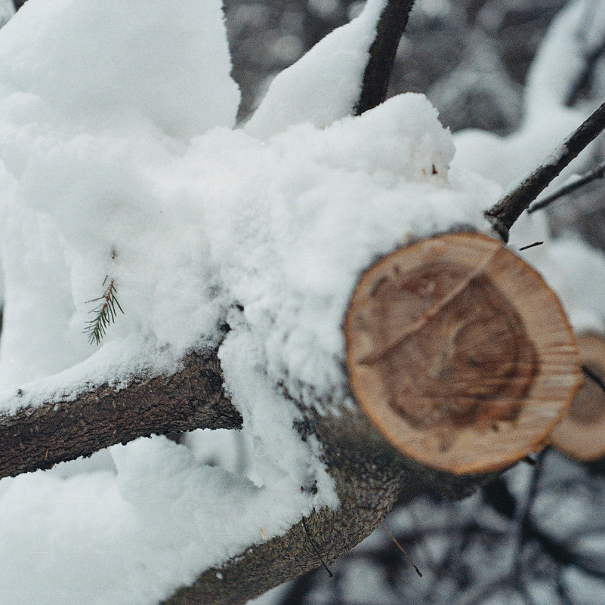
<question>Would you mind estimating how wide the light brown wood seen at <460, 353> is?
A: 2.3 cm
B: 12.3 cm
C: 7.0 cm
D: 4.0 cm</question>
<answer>B: 12.3 cm</answer>
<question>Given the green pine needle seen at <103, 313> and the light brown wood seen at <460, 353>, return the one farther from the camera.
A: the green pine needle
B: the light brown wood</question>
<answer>A: the green pine needle</answer>
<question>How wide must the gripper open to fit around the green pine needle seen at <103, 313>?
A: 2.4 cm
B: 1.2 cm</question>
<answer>A: 2.4 cm</answer>
